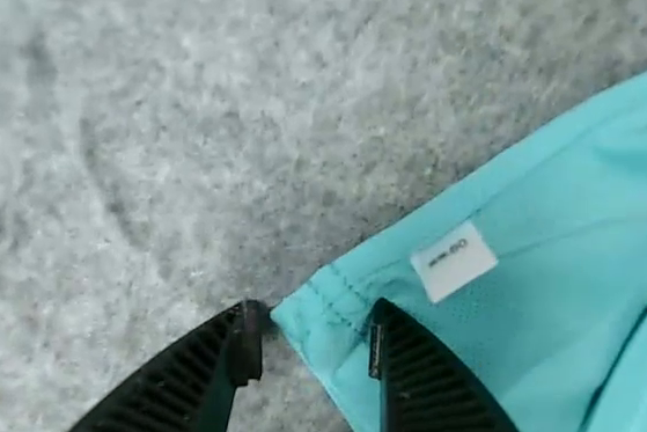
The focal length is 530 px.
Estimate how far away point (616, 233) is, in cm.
12.3
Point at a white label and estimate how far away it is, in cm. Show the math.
Position in the image: (454, 261)
Endpoints: (422, 279), (484, 242)
Span in pixels = √((484 - 422)² + (279 - 242)²) = 72 px
Physical span ≈ 1.6 cm
Distance from the camera = focal length × physical span / span in pixels = 530 × 1.6 / 72 = 11.8 cm
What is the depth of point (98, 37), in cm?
10.8
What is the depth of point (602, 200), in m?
0.120
